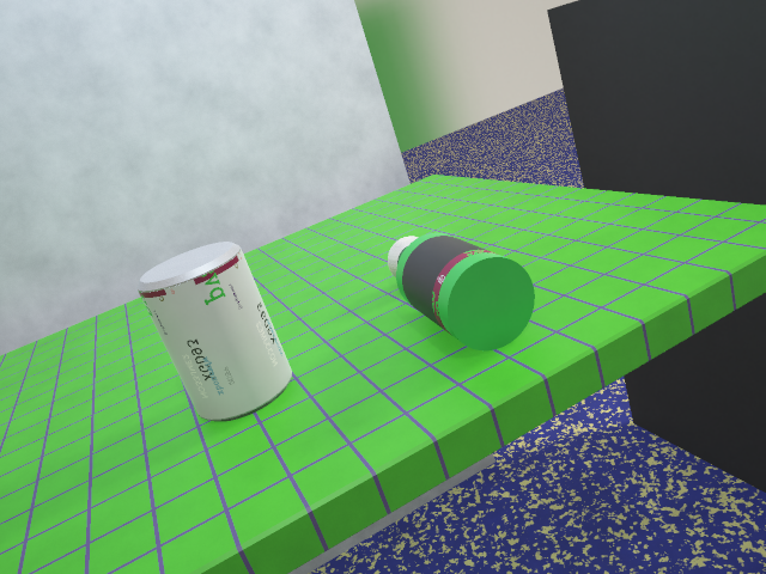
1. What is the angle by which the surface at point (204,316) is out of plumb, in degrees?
About 0 deg
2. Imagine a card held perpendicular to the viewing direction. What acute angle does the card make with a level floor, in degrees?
About 70 deg
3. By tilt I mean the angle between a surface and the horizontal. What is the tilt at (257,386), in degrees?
About 90 deg
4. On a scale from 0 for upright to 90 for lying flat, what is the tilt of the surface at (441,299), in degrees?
About 24 deg
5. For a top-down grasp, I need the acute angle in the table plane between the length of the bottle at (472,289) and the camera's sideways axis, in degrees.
About 71 deg
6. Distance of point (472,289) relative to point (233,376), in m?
About 0.169 m
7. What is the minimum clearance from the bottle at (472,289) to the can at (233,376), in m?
About 0.098 m
